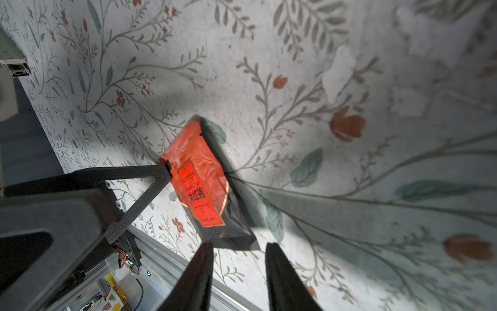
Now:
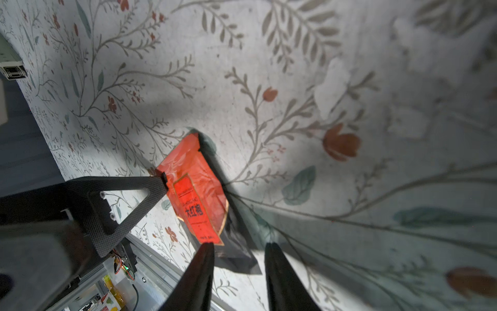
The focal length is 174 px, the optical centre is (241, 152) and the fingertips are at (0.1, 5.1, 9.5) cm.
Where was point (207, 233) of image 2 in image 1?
[209, 215]
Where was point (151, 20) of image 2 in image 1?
[164, 14]
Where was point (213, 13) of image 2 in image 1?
[226, 6]
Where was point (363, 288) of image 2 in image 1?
[367, 262]
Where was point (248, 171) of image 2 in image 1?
[257, 157]
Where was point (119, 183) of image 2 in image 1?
[125, 172]
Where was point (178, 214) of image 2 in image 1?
[182, 201]
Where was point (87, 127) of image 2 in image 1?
[94, 122]
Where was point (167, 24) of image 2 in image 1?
[179, 17]
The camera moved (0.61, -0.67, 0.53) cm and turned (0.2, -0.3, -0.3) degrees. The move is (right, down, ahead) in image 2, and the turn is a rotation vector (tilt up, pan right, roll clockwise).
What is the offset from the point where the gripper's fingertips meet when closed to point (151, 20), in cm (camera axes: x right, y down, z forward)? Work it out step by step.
In image 1: (164, 14)
Lens distortion: small
With the camera's turn undone = (164, 14) rotated by (-0.2, 0.3, 0.3) degrees = (166, 15)
Shift in x = 166 - 151 = 15 px
Pixels from centre = 166 - 241 = -75 px
Depth = (focal length · move right - pixels from centre · move ahead) / shift = (174 · 0.61 - (-75) · 0.53) / 15 = (106.14 - (-39.75)) / 15 = 145.89 / 15 = 9.7 cm
Right of the camera ≈ -5.0 cm
Down from the camera ≈ -6.9 cm
From the fingertips = (right, down, depth) - fingertips = (-5.0, -6.9, 9.7) - (0.1, 5.1, 9.5) = (-5.1, -12.0, 0.2) cm
If I closed now, would that point be between the fingertips? no
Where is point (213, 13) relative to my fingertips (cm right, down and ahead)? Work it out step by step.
In image 1: (226, 6)
Lens distortion: small
With the camera's turn undone = (226, 6) rotated by (-0.2, 0.3, 0.3) degrees = (228, 7)
Shift in x = 228 - 213 = 15 px
Pixels from centre = 228 - 241 = -13 px
Depth = (focal length · move right - pixels from centre · move ahead) / shift = (174 · 0.61 - (-13) · 0.53) / 15 = (106.14 - (-6.89)) / 15 = 113.03 / 15 = 7.5 cm
Right of the camera ≈ -1.2 cm
Down from the camera ≈ -5.6 cm
From the fingertips = (right, down, depth) - fingertips = (-1.2, -5.6, 7.5) - (0.1, 5.1, 9.5) = (-1.3, -10.7, -2.0) cm
If I closed now, would that point be between the fingertips? no
